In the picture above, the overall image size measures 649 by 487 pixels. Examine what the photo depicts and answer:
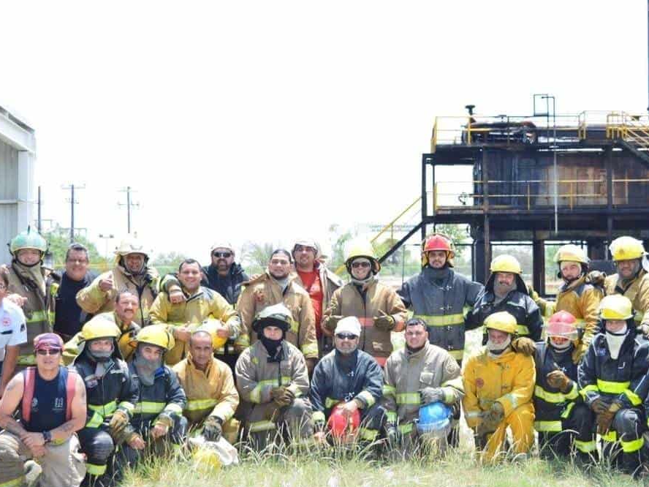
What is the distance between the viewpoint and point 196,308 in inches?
320

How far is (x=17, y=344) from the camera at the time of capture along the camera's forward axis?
287 inches

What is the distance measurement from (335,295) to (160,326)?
193 cm

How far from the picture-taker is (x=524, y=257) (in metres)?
56.1

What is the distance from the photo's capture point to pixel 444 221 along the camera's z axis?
82.2 ft

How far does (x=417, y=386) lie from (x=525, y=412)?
103cm

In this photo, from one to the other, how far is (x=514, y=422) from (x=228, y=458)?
103 inches

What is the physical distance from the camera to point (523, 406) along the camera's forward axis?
24.6 feet

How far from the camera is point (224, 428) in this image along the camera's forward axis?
7610mm

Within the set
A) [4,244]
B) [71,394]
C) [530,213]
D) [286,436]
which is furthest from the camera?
[530,213]

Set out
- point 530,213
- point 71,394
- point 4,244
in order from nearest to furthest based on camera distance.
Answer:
point 71,394 < point 4,244 < point 530,213

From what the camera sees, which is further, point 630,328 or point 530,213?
point 530,213

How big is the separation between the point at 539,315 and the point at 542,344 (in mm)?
447

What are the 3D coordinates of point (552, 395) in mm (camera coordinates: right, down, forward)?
(2122, 1415, 7493)

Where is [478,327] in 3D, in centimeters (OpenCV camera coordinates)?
(159, 87, 836)

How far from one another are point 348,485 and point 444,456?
117cm

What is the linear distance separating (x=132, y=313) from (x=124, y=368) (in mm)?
787

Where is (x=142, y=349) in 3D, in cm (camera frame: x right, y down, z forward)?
(-159, 92, 719)

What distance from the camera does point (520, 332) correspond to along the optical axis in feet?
26.4

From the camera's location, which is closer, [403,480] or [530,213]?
[403,480]

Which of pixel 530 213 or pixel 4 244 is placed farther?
pixel 530 213

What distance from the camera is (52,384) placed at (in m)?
6.51

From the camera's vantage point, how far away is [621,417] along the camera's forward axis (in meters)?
7.00
